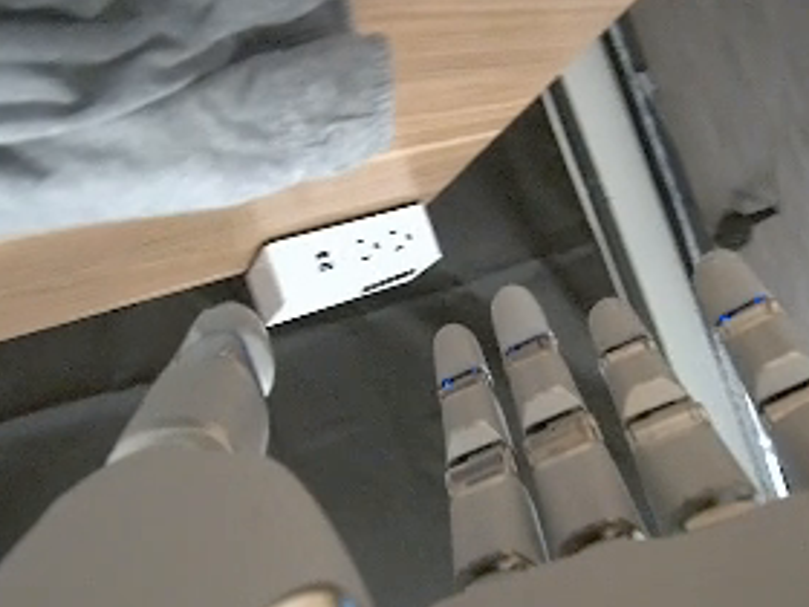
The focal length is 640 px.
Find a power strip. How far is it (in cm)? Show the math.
Position in the image: (319, 267)
Endpoints: (252, 289), (434, 232)
Size in the image = √((434 - 252)² + (289 - 232)²) = 191 px
Physical size ≈ 14.9 cm
Distance = focal length × physical size / size in the image = 640 × 14.9 / 191 = 49.9 cm
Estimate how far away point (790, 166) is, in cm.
143.9
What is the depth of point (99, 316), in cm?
46.1
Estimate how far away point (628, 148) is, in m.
1.558
